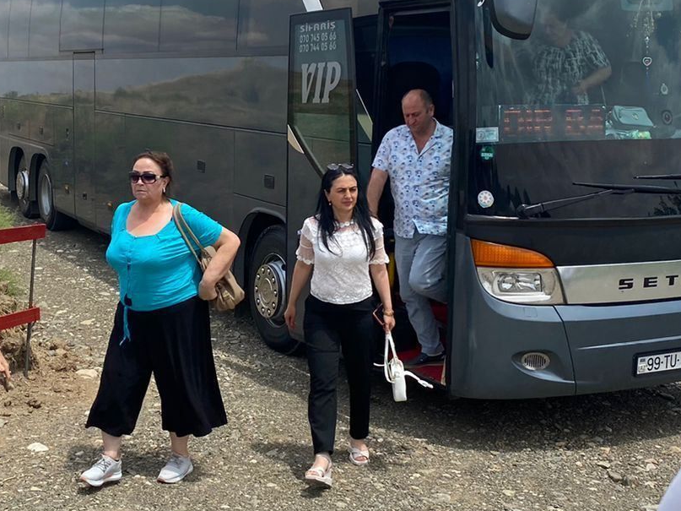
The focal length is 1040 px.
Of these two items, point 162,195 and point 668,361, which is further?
point 668,361

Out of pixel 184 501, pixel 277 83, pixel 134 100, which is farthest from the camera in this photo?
pixel 134 100

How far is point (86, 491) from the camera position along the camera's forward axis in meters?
5.42

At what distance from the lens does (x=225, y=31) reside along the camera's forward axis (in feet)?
28.6

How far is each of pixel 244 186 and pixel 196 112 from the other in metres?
1.18

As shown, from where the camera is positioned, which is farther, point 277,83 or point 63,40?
point 63,40

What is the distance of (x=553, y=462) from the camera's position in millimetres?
6186

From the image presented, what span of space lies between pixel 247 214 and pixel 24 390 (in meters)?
2.35

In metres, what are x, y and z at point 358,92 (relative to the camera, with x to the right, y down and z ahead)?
(0.12, -1.09, 6.98)

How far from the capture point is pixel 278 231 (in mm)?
8082

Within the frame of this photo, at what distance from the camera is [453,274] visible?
6220 millimetres

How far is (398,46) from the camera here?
23.1 feet

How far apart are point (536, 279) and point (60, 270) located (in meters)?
6.79

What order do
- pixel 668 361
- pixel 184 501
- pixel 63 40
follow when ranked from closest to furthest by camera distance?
pixel 184 501 → pixel 668 361 → pixel 63 40

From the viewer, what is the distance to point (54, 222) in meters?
14.0

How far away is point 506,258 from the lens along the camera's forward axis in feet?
19.9

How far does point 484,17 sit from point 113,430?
3.10m

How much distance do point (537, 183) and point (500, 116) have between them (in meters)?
0.44

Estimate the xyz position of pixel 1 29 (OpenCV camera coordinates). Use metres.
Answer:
(-5.32, -3.55, 15.85)

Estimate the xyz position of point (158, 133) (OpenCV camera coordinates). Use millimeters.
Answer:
(-1802, -1209, 10156)

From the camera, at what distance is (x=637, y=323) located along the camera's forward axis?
629 centimetres

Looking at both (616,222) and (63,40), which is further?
(63,40)

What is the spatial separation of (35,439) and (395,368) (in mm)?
2214
